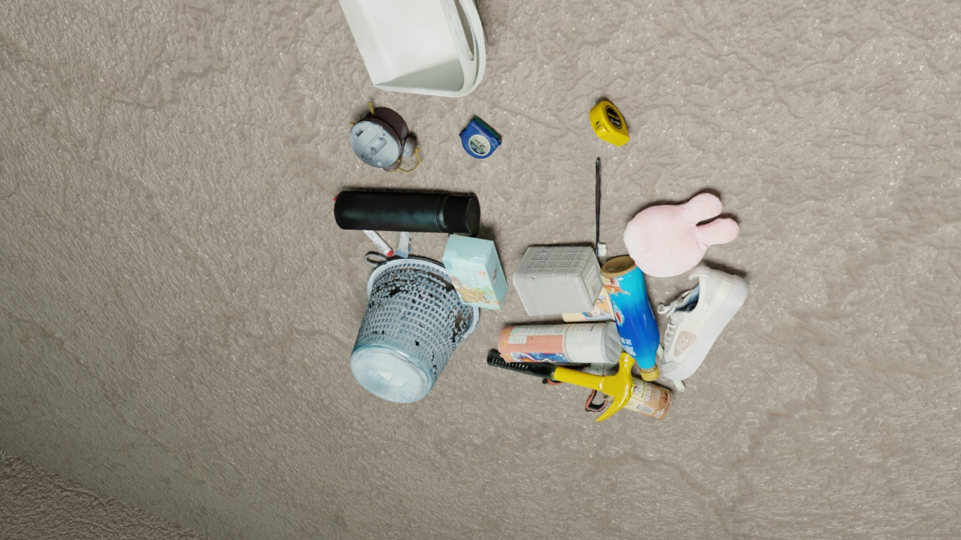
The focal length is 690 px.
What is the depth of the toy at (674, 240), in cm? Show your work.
Edges: (634, 262), (721, 202)
Physical size across the view ≈ 15.3 cm
Size in pixels = √((721 − 634)² + (262 − 202)²) = 106 px
Depth = focal length × physical size / size in pixels = 690 × 15.3 / 106 = 99.6 cm
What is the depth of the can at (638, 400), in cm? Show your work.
Edges: (597, 418), (666, 416)
Physical size across the view ≈ 12.5 cm
Size in pixels = √((666 − 597)² + (418 − 416)²) = 69 px
Depth = focal length × physical size / size in pixels = 690 × 12.5 / 69 = 125.0 cm
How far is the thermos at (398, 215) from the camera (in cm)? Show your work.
Edges: (334, 208), (480, 214)
Physical size across the view ≈ 24.5 cm
Size in pixels = √((480 − 334)² + (214 − 208)²) = 146 px
Depth = focal length × physical size / size in pixels = 690 × 24.5 / 146 = 115.8 cm
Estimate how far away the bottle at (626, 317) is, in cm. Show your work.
Edges: (616, 256), (655, 380)
Physical size across the view ≈ 20.9 cm
Size in pixels = √((655 − 616)² + (380 − 256)²) = 130 px
Depth = focal length × physical size / size in pixels = 690 × 20.9 / 130 = 110.9 cm
